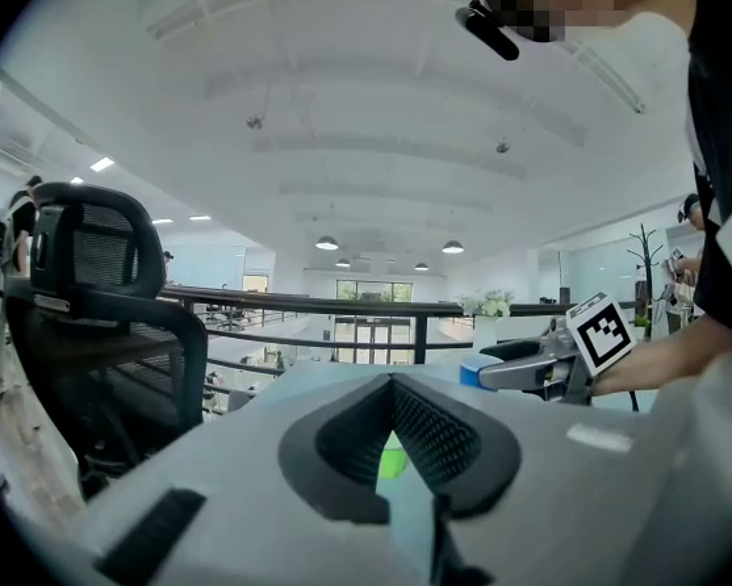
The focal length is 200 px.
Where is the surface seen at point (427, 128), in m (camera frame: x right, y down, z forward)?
(0.930, -2.625, 2.464)

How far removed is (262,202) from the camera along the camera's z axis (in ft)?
13.209

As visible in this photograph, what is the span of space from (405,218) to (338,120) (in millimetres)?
3526

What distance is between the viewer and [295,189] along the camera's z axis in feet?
14.889

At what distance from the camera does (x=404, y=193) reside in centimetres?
443.4

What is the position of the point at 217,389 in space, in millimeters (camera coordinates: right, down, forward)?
(-887, 579, 1001)

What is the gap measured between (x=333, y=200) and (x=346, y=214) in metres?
0.747

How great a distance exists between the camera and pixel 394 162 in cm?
337.5

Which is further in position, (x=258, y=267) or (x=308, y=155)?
(x=258, y=267)

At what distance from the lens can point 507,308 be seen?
23.15 inches

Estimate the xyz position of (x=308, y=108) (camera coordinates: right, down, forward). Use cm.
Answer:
(-93.8, -271.9, 224.2)

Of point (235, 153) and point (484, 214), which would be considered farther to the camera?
point (484, 214)

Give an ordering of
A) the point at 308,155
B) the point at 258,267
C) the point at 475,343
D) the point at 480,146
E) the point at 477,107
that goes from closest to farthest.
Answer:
the point at 475,343
the point at 477,107
the point at 480,146
the point at 308,155
the point at 258,267

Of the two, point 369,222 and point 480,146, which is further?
point 369,222

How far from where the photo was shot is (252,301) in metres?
1.018

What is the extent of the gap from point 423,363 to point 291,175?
4689 millimetres

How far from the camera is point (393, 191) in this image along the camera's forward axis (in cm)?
439.4

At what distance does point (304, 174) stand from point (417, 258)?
4.851 m

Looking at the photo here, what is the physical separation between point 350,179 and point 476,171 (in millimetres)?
2742

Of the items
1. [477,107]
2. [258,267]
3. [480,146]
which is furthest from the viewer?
[258,267]

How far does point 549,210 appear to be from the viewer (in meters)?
2.937

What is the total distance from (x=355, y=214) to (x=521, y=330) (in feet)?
16.523

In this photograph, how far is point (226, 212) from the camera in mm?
3123
